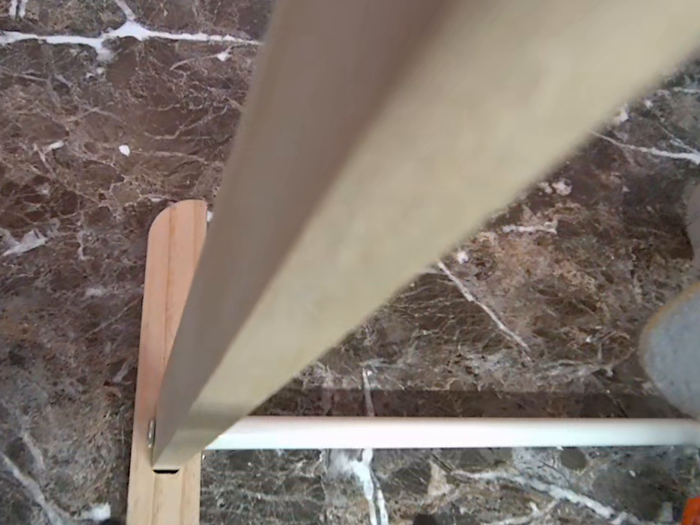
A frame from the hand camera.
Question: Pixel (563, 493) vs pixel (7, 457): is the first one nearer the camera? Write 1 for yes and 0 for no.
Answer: 0

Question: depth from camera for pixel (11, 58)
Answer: 260mm

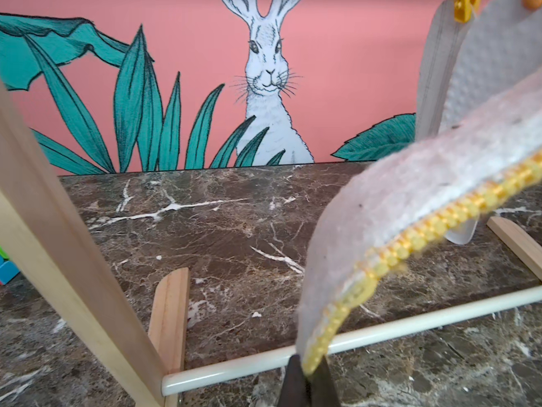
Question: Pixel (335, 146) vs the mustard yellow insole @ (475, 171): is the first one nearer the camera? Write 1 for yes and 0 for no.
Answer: 0

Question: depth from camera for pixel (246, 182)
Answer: 443mm

